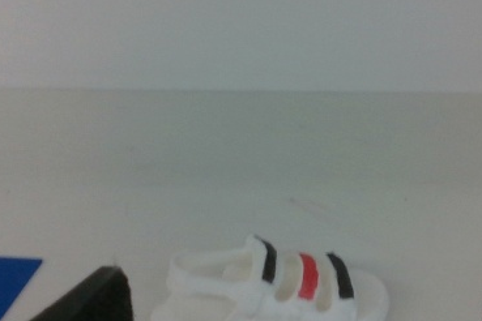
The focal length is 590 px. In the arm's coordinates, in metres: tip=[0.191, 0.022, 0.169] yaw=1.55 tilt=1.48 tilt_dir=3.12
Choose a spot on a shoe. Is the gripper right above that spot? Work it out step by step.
Shoe: at (269, 296)
Going straight down, the gripper lands: below the picture
Offset right in the picture ≈ -0.016 m
Offset up in the picture ≈ 0.157 m
Picture right, in the arm's axes = (cos(yaw), sin(yaw)) = (cos(1.55), sin(1.55)) = (0.021, 1.000)
Picture up, in the arm's axes = (-sin(yaw), cos(yaw)) = (-1.000, 0.021)
Move = offset right * picture right + offset up * picture up = -0.016 * (0.021, 1.000) + 0.157 * (-1.000, 0.021) = (-0.157, -0.013) m
New position = tip + move = (0.191, 0.022) + (-0.157, -0.013) = (0.034, 0.009) m
Length of the move = sqrt((-0.157)^2 + (-0.013)^2) = 0.158 m
Lined up (within 0.02 m)? 0.158 >= 0.02, so no
